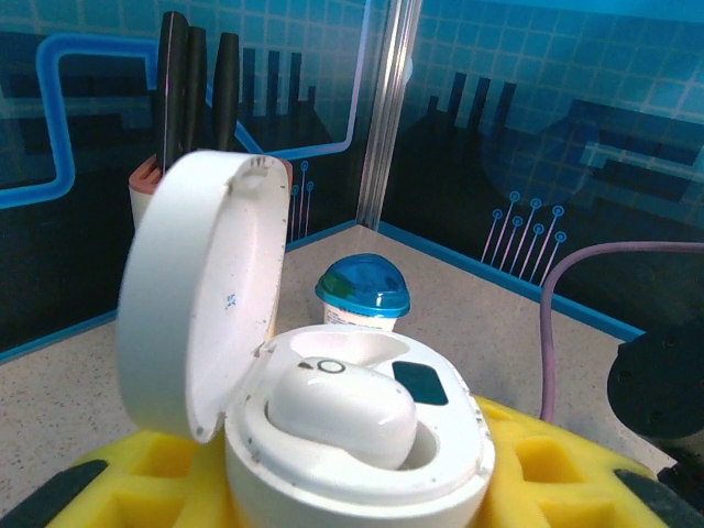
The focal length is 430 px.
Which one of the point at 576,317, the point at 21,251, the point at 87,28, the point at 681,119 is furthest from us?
the point at 576,317

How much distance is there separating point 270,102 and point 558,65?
1.403 feet

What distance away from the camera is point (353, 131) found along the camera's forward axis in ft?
2.572

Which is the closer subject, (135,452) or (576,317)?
(135,452)

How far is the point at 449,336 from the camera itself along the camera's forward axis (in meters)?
0.564

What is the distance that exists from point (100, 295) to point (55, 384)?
136 mm

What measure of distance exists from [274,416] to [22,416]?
1.413 feet

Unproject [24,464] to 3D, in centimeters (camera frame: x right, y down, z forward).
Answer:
(-25.6, 15.8, 33.2)

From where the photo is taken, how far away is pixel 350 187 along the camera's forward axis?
84.6cm

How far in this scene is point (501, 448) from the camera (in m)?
0.064

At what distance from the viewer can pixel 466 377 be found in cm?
49.7

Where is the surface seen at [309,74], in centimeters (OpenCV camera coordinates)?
(-6.4, -28.6, 64.4)

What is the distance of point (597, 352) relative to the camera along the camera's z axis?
1.902ft

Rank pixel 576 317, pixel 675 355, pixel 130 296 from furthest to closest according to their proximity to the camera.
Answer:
pixel 576 317
pixel 675 355
pixel 130 296

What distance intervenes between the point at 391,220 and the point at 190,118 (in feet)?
1.820

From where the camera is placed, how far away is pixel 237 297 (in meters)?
0.085

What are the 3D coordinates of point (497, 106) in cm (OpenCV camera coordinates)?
(23.9, -25.7, 69.8)

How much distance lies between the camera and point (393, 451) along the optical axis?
2.14 inches

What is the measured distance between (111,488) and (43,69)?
0.462 m

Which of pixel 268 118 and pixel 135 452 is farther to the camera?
pixel 268 118

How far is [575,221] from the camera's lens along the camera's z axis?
2.223 feet

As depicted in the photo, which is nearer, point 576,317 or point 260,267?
point 260,267

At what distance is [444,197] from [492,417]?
0.759 meters
